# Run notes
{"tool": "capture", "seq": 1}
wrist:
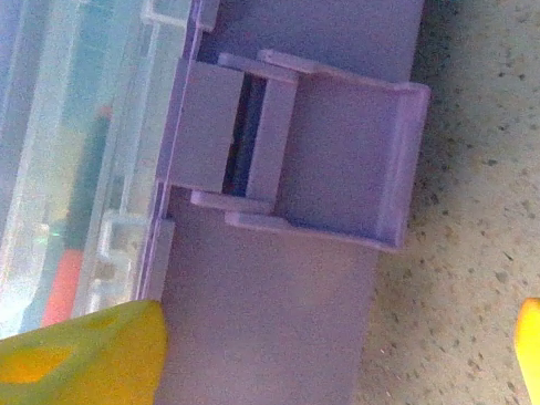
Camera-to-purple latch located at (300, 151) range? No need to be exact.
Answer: about 12 cm
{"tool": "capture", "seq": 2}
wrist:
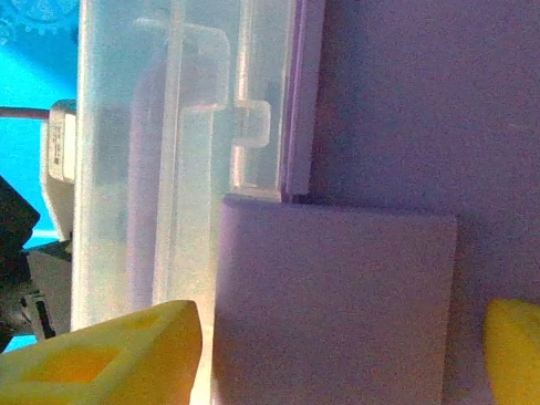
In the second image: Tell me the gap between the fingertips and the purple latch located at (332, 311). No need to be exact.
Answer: about 1 cm
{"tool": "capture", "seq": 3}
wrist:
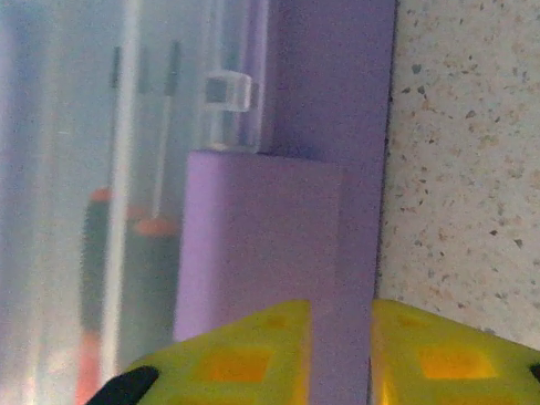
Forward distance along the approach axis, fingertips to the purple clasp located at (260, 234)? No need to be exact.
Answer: about 2 cm
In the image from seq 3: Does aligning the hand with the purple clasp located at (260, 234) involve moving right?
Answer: no
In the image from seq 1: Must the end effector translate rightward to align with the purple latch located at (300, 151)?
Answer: no
